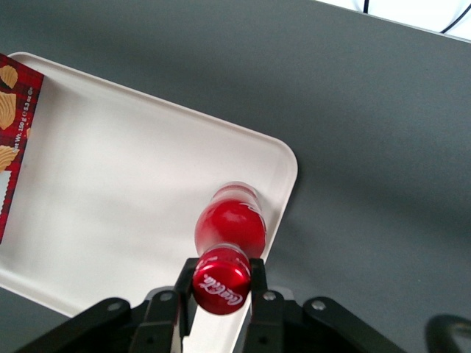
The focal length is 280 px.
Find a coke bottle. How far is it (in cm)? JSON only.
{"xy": [229, 230], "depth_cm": 17.2}
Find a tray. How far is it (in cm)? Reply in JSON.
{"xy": [111, 191], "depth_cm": 32.3}
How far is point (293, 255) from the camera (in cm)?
30.6
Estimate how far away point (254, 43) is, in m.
0.317
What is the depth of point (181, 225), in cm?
31.5
